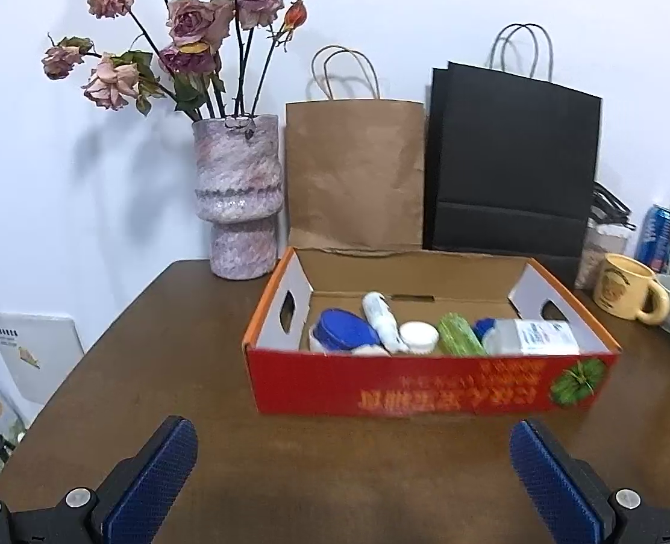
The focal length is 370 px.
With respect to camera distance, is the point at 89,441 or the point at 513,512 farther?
the point at 89,441

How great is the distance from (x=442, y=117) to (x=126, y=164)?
1.767 feet

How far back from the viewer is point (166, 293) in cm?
50.8

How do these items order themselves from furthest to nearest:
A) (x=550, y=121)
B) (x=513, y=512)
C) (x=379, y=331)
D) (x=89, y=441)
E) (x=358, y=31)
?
(x=358, y=31) > (x=550, y=121) > (x=379, y=331) > (x=89, y=441) > (x=513, y=512)

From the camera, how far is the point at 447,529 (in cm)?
19.0

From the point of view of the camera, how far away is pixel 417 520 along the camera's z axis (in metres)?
0.199

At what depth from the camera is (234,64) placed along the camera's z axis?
0.517m

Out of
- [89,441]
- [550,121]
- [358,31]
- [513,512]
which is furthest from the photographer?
[358,31]

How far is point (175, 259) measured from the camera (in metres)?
0.654

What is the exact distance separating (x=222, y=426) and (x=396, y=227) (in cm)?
37.1

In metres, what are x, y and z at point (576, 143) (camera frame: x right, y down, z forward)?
(0.344, -0.198, 0.433)

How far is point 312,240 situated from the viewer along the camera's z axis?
1.863 ft

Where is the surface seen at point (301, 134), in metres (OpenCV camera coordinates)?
(-0.051, -0.205, 0.526)

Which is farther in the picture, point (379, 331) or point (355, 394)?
point (379, 331)

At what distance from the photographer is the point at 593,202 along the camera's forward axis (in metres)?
0.480

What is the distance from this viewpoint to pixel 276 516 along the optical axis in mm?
204

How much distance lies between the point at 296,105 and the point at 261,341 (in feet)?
1.236

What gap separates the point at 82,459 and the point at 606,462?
0.443 metres

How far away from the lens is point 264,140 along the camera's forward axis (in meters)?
0.475

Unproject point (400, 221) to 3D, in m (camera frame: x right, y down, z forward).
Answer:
(0.095, -0.074, 0.535)

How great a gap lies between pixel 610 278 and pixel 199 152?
24.55 inches

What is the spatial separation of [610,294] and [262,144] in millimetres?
554

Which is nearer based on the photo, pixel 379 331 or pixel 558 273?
pixel 379 331
